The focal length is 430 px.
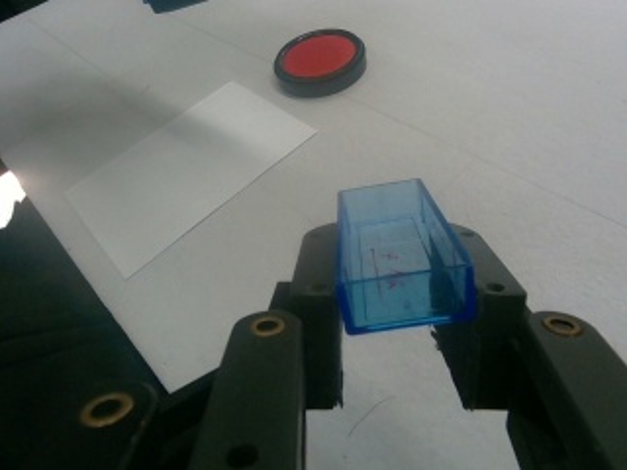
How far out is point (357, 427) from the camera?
0.558ft

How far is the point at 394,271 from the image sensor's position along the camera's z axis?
0.081 metres

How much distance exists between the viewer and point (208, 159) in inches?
11.47

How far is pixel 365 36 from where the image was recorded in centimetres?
33.5

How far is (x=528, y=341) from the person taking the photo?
67 mm

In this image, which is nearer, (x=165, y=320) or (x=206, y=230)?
(x=165, y=320)

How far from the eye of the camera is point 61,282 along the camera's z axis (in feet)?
0.855

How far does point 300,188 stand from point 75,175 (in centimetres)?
17.3

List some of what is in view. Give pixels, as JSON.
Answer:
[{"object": "clear blue cap", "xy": [402, 257]}]

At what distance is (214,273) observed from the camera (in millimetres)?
234

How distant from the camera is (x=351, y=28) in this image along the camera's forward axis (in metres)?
0.348

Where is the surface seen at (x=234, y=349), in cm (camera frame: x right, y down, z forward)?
(-1.2, 1.8, 6.7)

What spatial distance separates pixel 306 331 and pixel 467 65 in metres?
0.270

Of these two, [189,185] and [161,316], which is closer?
[161,316]

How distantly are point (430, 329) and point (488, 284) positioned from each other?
0.117m

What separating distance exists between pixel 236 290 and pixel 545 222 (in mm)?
160

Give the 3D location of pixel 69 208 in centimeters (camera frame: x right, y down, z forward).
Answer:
(-16.1, -1.8, 29.6)

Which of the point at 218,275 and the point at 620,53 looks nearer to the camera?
the point at 218,275
